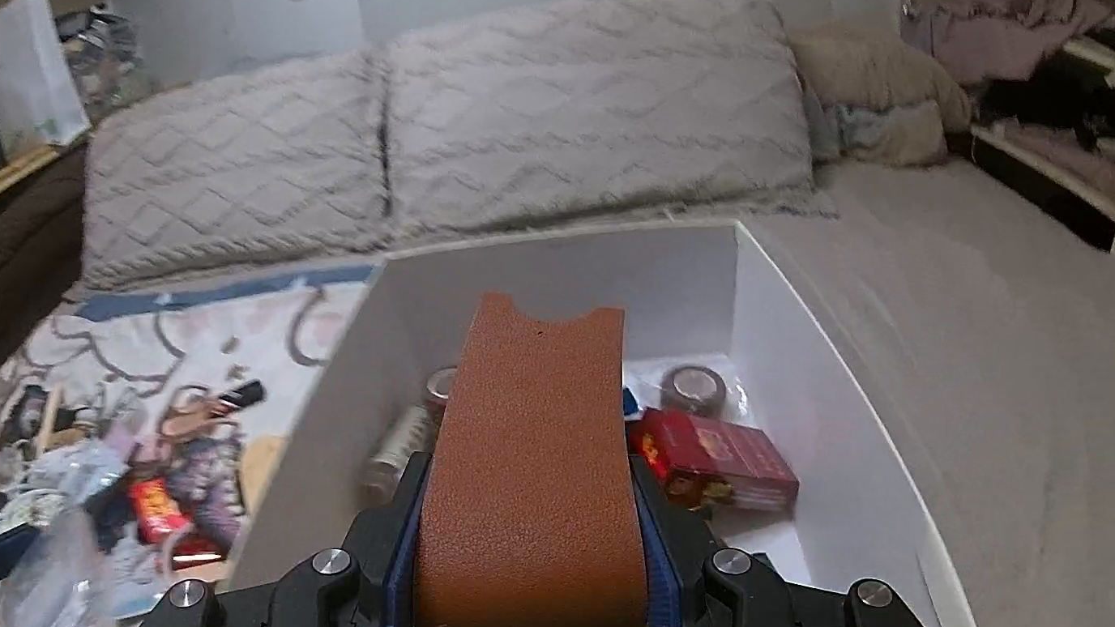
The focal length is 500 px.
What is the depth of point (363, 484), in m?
0.27
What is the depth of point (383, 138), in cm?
74.0
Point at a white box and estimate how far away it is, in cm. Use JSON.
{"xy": [698, 292], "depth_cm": 35.8}
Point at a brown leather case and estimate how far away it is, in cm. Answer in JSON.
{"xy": [527, 566], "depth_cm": 8.6}
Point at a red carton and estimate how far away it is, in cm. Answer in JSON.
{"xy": [698, 460], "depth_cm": 24.0}
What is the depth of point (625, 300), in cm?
36.7
